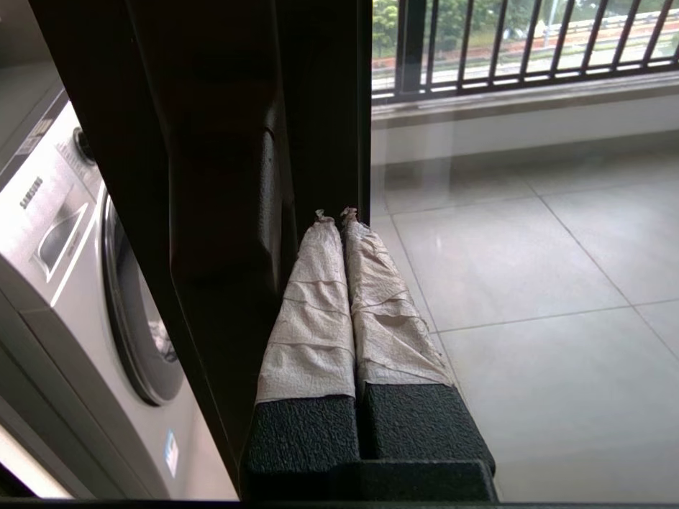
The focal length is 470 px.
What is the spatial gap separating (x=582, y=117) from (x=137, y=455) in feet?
7.32

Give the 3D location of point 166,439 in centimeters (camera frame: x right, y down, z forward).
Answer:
(-35.9, 38.5, 93.0)

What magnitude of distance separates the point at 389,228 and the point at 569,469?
1.03 m

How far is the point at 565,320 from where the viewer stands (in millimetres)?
1624

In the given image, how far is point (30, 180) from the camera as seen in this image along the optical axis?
57.1cm

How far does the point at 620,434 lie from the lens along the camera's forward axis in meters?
1.34

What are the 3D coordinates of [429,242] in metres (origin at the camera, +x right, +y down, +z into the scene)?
(0.348, -0.046, 1.881)

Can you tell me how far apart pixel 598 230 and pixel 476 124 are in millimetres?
664

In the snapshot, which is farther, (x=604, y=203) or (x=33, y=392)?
(x=604, y=203)

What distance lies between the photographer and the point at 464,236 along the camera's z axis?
74.84 inches

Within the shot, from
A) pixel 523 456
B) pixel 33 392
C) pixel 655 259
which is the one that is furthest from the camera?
pixel 655 259

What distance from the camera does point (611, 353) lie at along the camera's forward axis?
1530mm

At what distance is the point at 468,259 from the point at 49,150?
1.50 metres

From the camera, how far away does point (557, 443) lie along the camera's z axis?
1.32 metres

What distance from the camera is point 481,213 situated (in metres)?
1.99

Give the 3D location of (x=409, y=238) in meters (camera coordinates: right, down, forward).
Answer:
(0.275, -0.064, 1.898)

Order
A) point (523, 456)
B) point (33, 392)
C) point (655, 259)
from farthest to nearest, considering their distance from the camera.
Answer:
point (655, 259), point (523, 456), point (33, 392)

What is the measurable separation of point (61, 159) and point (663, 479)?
5.112 feet

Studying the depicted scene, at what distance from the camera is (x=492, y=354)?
152.8 centimetres

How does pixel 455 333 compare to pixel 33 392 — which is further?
pixel 455 333

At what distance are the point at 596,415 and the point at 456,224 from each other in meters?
0.85

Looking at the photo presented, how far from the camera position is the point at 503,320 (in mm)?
1627

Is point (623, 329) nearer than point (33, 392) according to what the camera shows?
No
